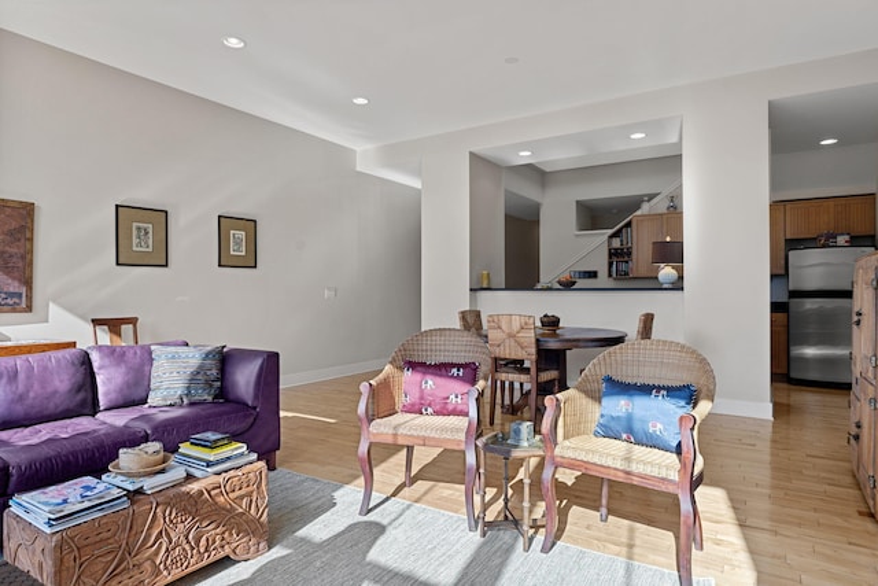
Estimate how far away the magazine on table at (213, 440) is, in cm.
224.0
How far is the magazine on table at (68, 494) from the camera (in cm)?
179.4
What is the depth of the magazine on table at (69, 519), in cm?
173.8
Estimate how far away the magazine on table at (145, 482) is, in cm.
197.1
